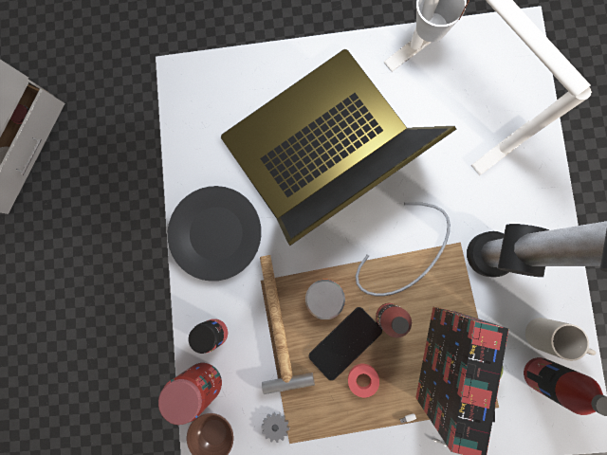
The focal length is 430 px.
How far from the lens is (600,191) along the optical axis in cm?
163.1

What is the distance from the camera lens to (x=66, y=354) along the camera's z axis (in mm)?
1710

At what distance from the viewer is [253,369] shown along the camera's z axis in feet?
3.106

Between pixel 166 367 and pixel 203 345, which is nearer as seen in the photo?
pixel 203 345

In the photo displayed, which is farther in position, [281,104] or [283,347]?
[281,104]

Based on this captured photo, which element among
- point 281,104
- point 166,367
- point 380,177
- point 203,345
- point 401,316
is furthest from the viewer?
point 166,367

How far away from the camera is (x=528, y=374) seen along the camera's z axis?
88.3cm

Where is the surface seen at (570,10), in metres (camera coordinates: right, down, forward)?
(1.058, -0.859, 1.711)

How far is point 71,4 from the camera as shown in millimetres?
1865

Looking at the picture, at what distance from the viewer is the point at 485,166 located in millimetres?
945

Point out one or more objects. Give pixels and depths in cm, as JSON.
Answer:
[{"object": "phone", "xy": [345, 343], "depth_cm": 93.0}, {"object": "plate", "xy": [214, 233], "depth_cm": 98.0}, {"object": "bowl", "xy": [210, 435], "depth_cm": 93.5}, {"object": "laptop", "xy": [324, 144], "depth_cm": 97.4}]

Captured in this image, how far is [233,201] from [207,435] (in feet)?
1.687

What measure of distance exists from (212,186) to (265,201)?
0.123m

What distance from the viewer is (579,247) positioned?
55.9cm

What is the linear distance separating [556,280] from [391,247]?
354 millimetres

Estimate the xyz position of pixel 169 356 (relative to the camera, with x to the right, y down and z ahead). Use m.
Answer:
(-0.522, 0.504, 1.680)

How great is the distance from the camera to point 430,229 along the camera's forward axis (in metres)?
0.951

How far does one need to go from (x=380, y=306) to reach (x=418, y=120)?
1.397 feet
